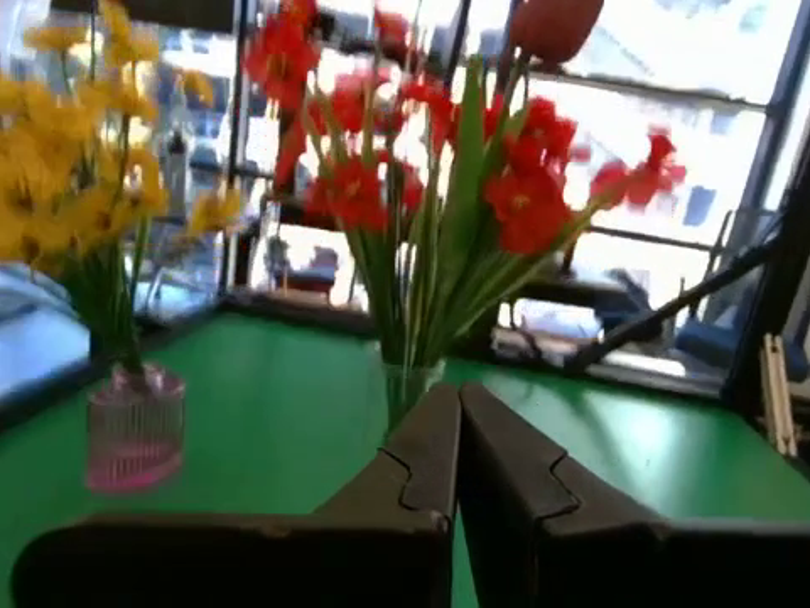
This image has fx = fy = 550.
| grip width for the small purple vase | 6.1 centimetres. |
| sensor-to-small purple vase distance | 36.4 centimetres. |
